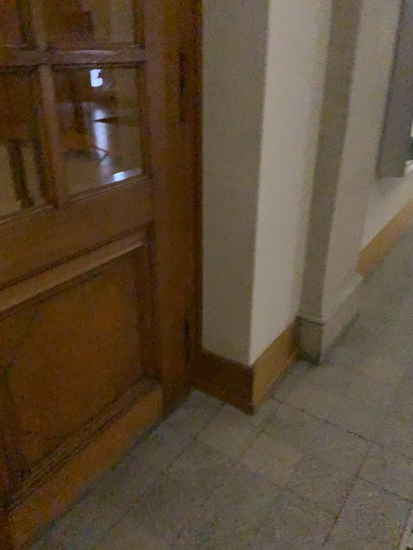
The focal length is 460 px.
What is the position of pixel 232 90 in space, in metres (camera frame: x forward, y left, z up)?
(1.55, -0.09, 0.60)

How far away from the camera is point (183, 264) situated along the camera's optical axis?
183 cm

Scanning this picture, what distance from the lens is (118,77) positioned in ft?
5.85

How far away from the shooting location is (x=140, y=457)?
1.78m

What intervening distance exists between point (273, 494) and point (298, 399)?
0.52 m

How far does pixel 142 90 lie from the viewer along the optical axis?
144 centimetres

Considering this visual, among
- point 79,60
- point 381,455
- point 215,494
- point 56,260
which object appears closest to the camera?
point 79,60

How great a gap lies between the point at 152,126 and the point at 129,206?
0.88 ft

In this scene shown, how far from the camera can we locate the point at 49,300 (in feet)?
4.21

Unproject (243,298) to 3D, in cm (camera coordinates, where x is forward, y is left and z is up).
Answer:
(184, -15, -12)

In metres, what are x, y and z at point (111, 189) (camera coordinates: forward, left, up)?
(1.37, 0.28, 0.24)

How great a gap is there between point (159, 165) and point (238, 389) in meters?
1.05

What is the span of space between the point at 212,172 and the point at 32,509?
1.27 m

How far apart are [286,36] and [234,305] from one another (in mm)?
1012

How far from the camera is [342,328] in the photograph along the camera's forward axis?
2.58 m

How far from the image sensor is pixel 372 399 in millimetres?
2068

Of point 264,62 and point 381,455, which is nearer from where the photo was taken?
point 264,62

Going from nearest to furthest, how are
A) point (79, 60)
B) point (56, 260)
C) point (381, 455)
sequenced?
point (79, 60)
point (56, 260)
point (381, 455)

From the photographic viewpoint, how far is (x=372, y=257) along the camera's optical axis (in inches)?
132

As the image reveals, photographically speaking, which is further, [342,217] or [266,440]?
[342,217]

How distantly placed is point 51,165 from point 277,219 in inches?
38.6

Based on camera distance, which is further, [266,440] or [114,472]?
[266,440]

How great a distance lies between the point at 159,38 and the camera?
4.55ft
